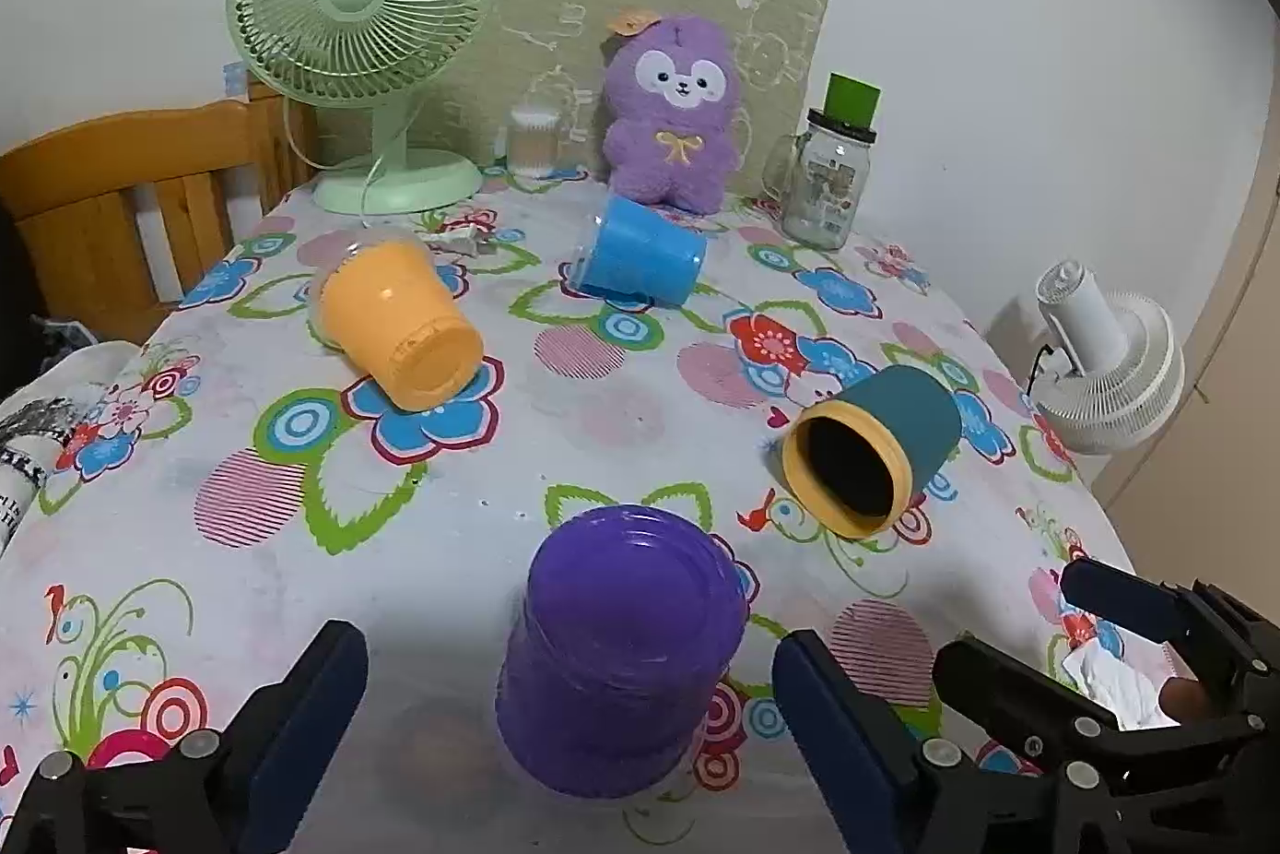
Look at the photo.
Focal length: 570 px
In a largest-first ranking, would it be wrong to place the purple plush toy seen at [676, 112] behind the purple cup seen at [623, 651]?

yes

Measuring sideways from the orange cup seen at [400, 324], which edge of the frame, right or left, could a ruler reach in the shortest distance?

left

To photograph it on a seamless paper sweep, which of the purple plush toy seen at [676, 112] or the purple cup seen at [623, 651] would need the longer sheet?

the purple plush toy

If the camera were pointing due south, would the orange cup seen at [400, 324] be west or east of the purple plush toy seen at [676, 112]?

east

